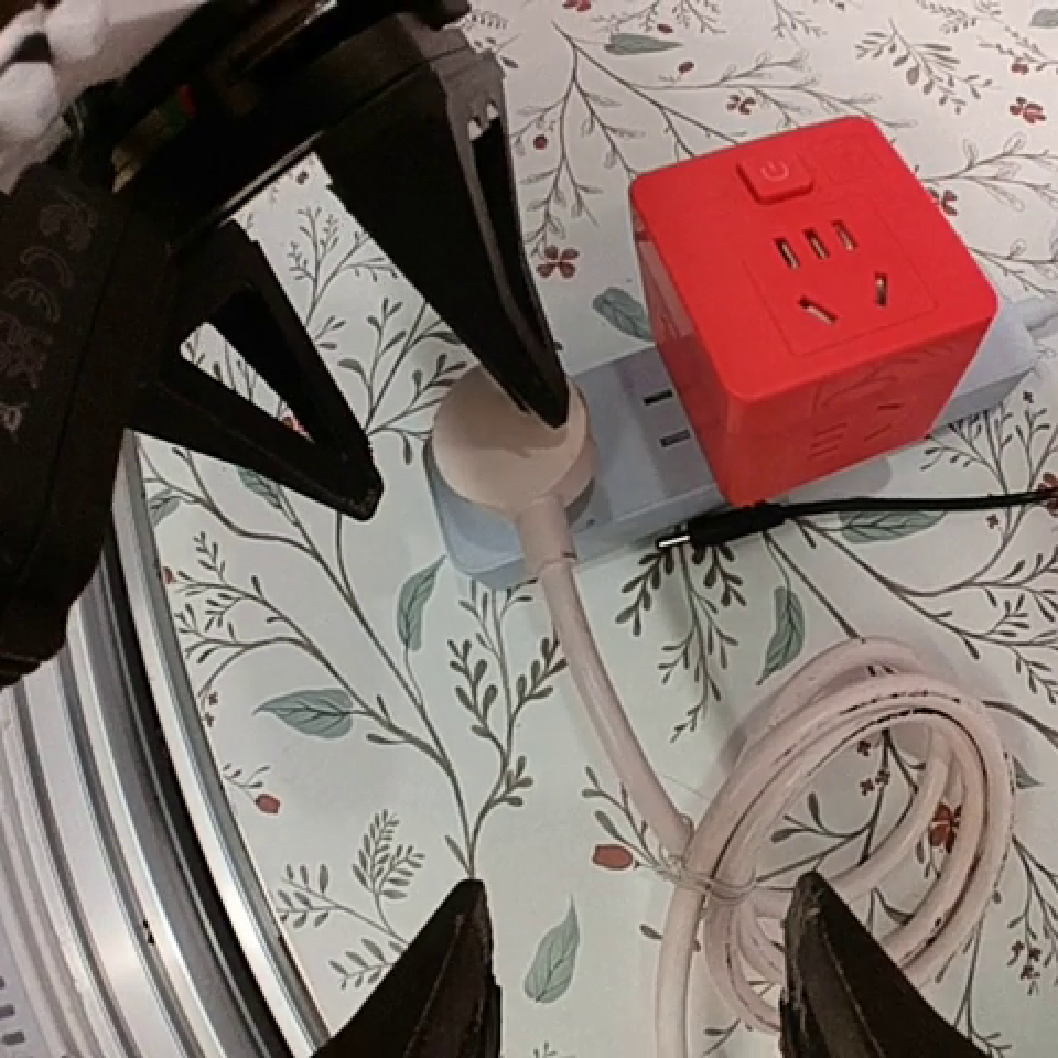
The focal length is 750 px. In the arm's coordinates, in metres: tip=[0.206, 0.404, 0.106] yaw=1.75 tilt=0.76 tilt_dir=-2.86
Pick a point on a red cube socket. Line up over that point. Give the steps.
Red cube socket: at (823, 309)
Spot straight below the gripper: (672, 843)
Error right in the picture: about 0.036 m
Error up in the picture: about 0.099 m
Picture right, in the arm's axes = (cos(yaw), sin(yaw)) = (cos(1.75), sin(1.75)) = (-0.178, 0.984)
Picture up, in the arm's axes = (-sin(yaw), cos(yaw)) = (-0.984, -0.178)
Move = error right * picture right + error up * picture up = 0.036 * (-0.178, 0.984) + 0.099 * (-0.984, -0.178) = (-0.104, 0.018) m
New position = tip + move = (0.206, 0.404) + (-0.104, 0.018) = (0.102, 0.422) m
Length of the move = sqrt((-0.104)^2 + 0.018^2) = 0.106 m
Lined up already (within 0.02 m)? 0.106 >= 0.02, so no
